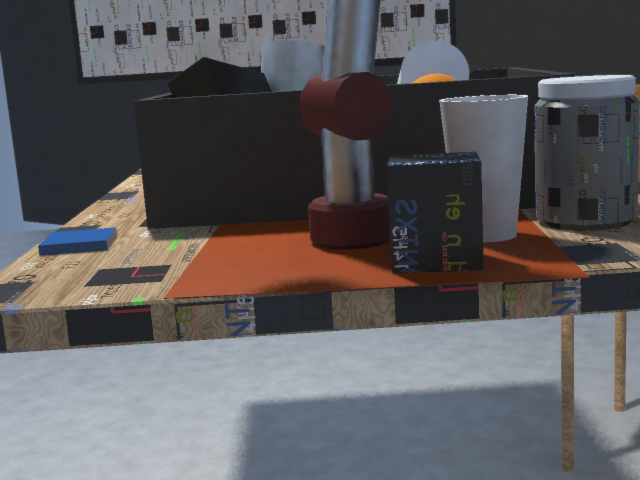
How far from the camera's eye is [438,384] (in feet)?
8.334

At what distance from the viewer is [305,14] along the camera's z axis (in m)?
1.310

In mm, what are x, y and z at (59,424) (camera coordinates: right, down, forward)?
(-732, 518, 2427)

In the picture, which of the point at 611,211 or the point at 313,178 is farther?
the point at 313,178

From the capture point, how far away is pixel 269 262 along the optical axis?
652mm

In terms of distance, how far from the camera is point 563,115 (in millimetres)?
676

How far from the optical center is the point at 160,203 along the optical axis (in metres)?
0.812

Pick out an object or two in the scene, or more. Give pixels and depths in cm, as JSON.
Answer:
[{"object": "box", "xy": [435, 212], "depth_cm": 58.5}, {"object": "jar", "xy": [587, 152], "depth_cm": 67.4}]

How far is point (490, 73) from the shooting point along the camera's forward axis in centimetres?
105.4

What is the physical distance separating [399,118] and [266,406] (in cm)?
178.8

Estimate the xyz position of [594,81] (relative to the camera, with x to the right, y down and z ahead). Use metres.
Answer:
(0.211, -0.122, 0.665)

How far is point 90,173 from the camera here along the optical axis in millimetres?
5251

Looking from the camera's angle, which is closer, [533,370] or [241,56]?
[241,56]

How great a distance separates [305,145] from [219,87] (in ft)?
0.446

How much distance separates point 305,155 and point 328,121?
13.7 cm

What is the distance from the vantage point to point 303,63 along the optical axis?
96.5cm

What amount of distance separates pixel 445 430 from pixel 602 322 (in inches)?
40.35
